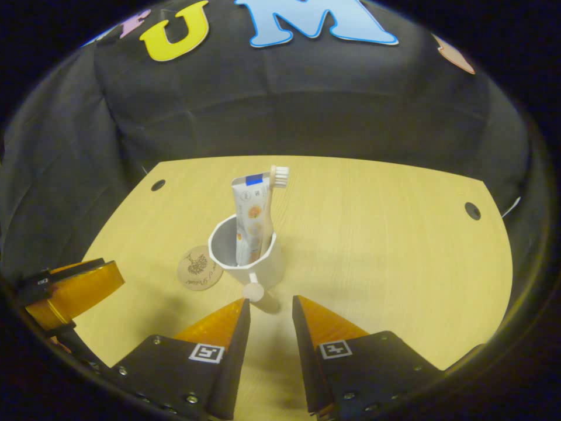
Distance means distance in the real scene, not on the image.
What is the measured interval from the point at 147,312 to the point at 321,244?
0.348 m

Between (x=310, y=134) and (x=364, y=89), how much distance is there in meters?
0.208

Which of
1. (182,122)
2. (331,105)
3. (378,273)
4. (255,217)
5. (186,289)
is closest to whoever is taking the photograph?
(255,217)

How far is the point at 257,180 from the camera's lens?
16.2 centimetres

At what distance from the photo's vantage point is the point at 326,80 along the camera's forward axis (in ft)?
1.097

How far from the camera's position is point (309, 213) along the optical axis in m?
0.346

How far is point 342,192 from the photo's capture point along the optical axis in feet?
1.217

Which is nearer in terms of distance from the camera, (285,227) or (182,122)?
(285,227)

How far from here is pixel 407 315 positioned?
0.578 feet

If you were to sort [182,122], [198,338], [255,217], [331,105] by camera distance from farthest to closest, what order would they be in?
[182,122] → [331,105] → [255,217] → [198,338]

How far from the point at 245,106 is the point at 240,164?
19.7 centimetres

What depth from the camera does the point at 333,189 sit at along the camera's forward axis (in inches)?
15.09

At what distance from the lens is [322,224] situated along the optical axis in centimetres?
32.3

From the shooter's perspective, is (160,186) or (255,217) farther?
(160,186)

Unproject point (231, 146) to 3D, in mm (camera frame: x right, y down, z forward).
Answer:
(-159, -240, 568)

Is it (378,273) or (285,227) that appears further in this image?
(285,227)

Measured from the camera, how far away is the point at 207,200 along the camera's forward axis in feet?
1.372

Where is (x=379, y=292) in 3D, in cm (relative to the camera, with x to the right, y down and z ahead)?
(14.2, 12.9, 21.5)

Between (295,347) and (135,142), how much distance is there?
99.1 centimetres

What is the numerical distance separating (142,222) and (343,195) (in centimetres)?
50.2

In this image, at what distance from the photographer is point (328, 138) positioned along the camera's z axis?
1.494 feet

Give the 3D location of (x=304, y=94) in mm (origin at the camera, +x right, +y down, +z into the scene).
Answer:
(66, -326, 381)

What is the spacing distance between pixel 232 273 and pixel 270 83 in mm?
488
